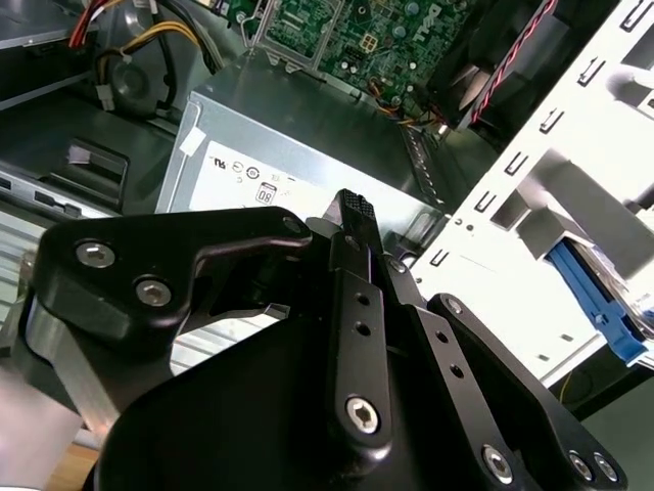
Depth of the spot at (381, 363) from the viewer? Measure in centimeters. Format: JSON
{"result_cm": 7.7}

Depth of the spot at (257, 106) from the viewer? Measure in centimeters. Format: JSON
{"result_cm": 20.7}

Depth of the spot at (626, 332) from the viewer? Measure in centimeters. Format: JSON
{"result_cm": 26.6}

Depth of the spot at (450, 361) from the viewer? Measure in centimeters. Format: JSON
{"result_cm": 8.6}

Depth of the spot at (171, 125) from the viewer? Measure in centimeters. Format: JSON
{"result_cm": 34.6}

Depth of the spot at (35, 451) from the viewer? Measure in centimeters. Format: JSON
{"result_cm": 39.0}

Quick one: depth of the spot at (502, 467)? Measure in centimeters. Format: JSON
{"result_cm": 6.5}

